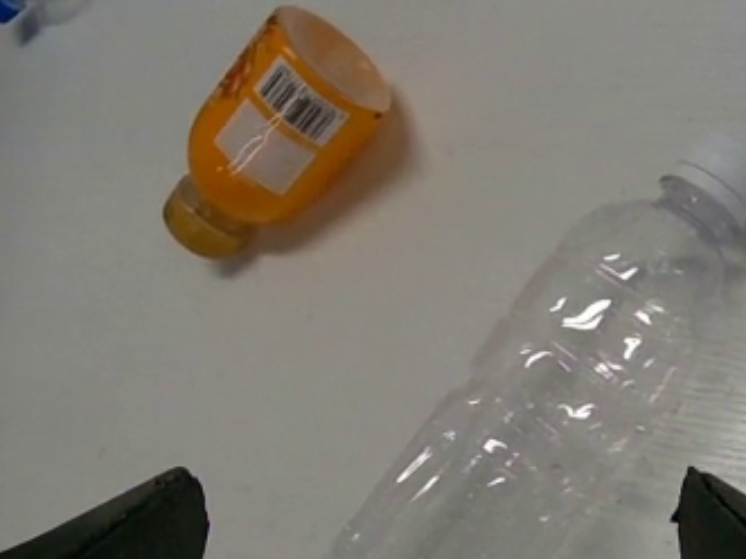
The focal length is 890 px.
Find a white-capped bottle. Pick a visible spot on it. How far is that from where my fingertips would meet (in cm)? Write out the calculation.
Where the fingertips would meet: at (441, 490), depth ≈ 14.9 cm
White-capped bottle: at (584, 361), depth ≈ 29.2 cm
Forward = object depth − fingertip depth = 29.2 − 14.9 = 14.3 cm
Right of the fingertips ≈ 4.1 cm
Down from the fingertips ≈ -2.7 cm
Distance = √(forward² + right² + down²) = √(14.3² + 4.1² + (-2.7)²) = 15.1 cm
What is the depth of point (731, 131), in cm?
33.6
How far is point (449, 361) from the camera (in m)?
0.368
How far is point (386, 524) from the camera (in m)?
0.290
